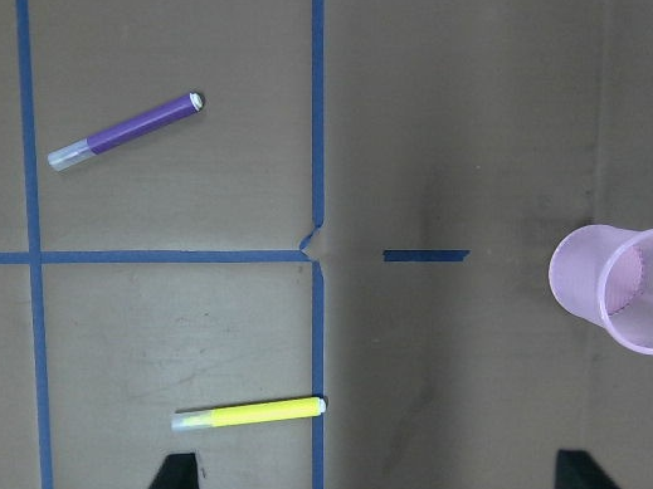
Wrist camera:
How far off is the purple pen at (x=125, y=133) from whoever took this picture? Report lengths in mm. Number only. 478
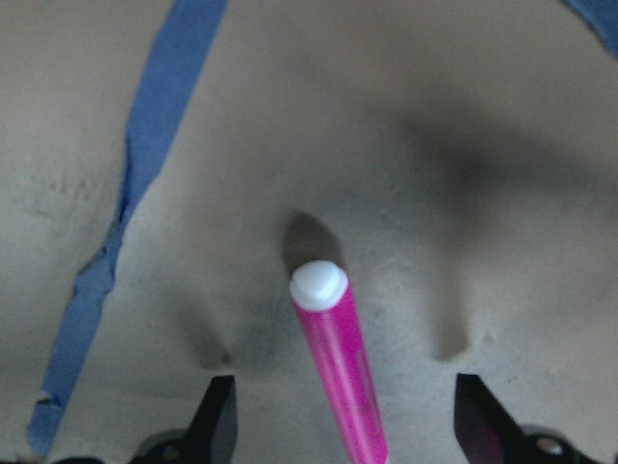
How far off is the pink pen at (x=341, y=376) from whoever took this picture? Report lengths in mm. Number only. 129
